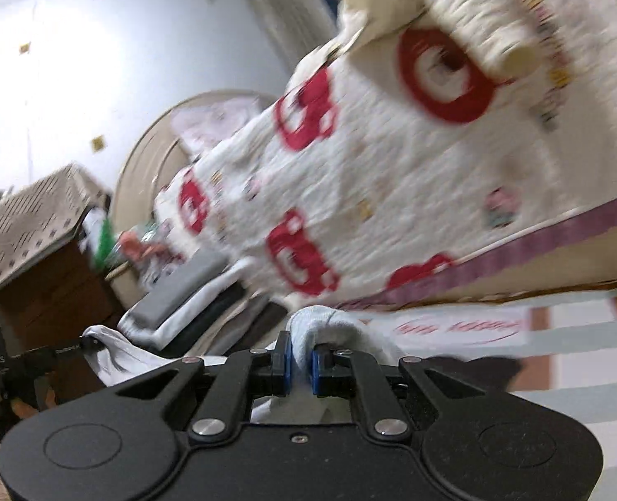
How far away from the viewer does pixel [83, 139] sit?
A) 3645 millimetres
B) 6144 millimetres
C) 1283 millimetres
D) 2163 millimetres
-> C)
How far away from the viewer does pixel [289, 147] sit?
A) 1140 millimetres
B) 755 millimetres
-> B)
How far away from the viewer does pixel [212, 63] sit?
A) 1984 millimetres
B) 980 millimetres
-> A)
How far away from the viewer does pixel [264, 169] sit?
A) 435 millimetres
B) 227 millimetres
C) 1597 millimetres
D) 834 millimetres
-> D)
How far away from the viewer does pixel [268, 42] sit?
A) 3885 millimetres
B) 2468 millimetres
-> B)
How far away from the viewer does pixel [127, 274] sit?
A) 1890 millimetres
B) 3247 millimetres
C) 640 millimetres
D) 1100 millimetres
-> D)
